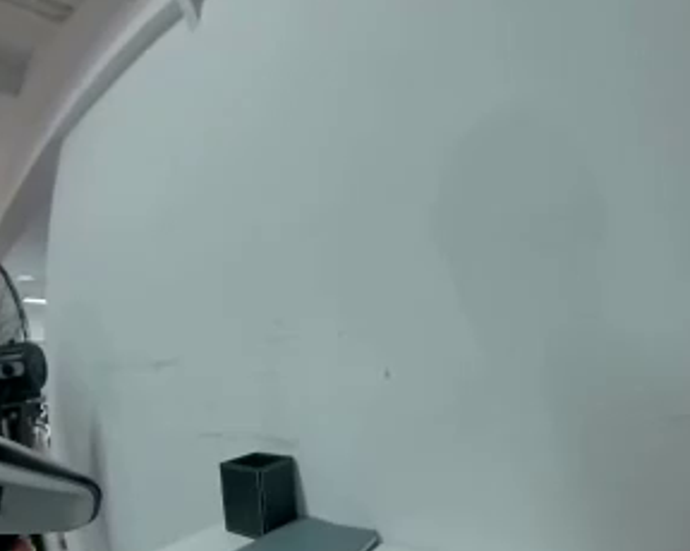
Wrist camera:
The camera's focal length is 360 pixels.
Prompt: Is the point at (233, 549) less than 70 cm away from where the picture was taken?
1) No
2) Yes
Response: 2

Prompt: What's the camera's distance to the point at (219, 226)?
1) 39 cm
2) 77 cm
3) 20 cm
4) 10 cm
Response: 2

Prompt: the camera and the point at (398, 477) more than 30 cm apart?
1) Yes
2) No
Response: 1

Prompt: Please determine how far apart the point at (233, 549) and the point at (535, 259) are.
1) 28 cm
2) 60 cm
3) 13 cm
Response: 2

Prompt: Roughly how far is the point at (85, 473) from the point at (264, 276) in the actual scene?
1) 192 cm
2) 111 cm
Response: 2

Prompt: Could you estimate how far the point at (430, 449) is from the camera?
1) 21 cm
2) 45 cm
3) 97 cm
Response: 2

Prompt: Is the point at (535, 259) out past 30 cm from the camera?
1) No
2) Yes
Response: 2

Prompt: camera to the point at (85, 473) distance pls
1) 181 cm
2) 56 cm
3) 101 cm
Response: 3

